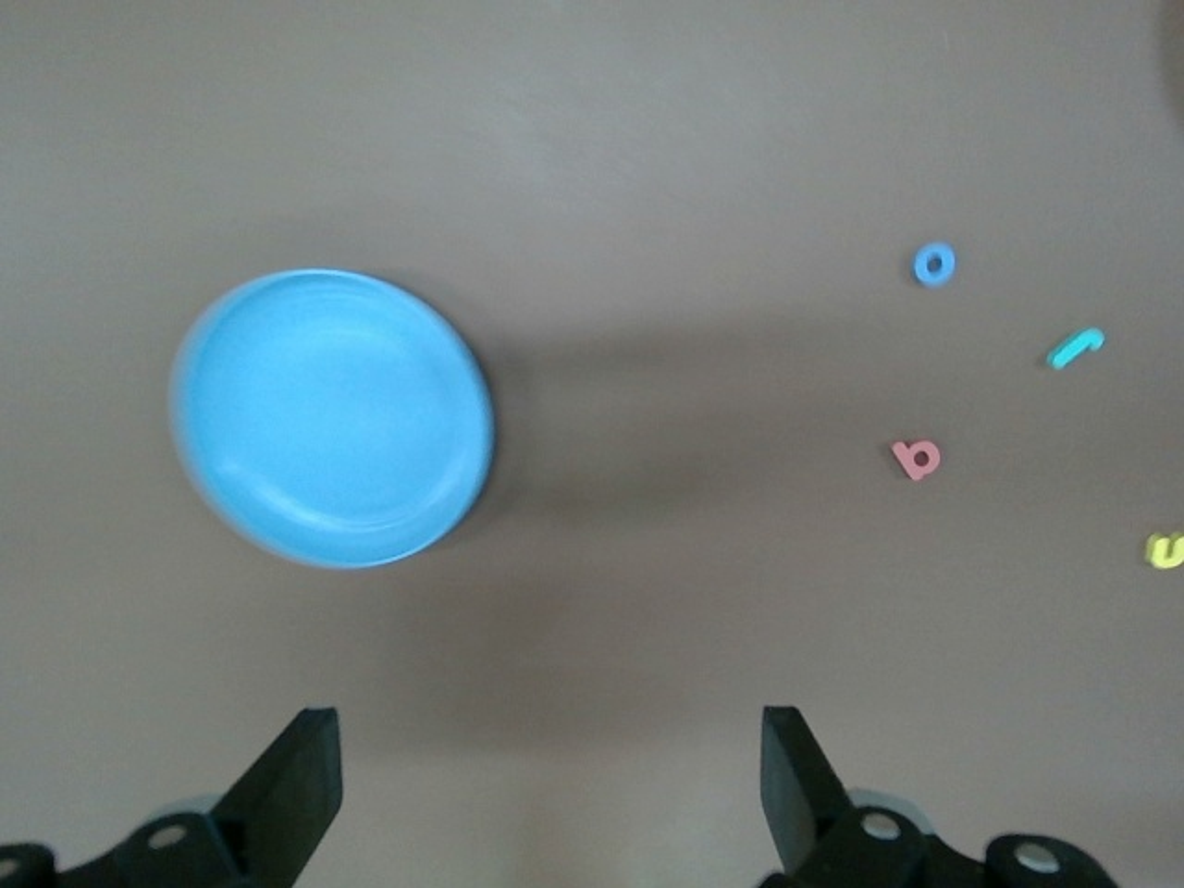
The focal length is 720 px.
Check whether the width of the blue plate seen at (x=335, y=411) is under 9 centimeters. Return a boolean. false
